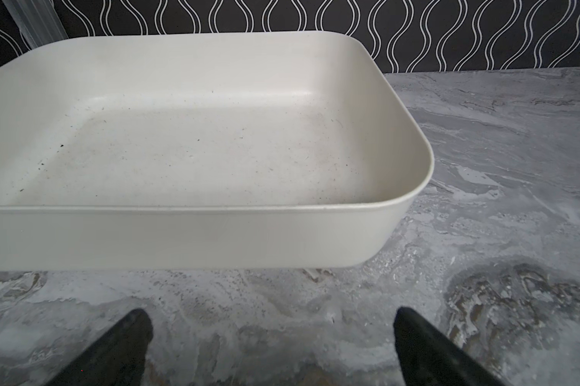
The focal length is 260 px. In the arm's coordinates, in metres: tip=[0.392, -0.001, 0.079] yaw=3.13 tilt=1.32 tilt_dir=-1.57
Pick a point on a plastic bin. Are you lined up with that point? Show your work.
Plastic bin: pixel (189, 151)
Spot straight below the gripper: (277, 380)
Offset right in the image: about -0.090 m
Offset up in the image: about 0.190 m
Image right, in the arm's axes = (cos(yaw), sin(yaw)) = (cos(3.13), sin(3.13)) = (-1.000, 0.012)
Image up, in the arm's axes = (-sin(yaw), cos(yaw)) = (-0.012, -1.000)
Move = offset right * image right + offset up * image up = -0.090 * (-1.000, 0.012) + 0.190 * (-0.012, -1.000) = (0.088, -0.191) m
Goal = tip + move = (0.392, -0.001) + (0.088, -0.191) = (0.480, -0.192) m
Length of the move = sqrt(0.088^2 + (-0.191)^2) = 0.210 m
Lined up (within 0.02 m)? 0.210 >= 0.02, so no
